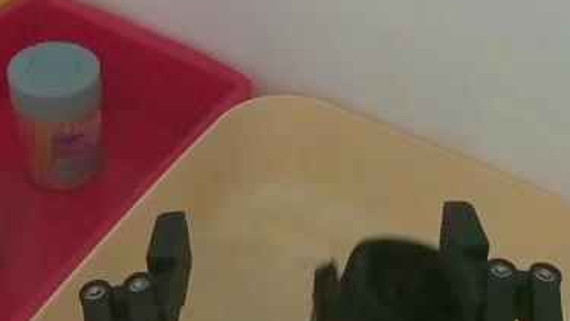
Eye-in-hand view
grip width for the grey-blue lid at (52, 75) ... 0.047 m
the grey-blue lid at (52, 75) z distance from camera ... 0.327 m
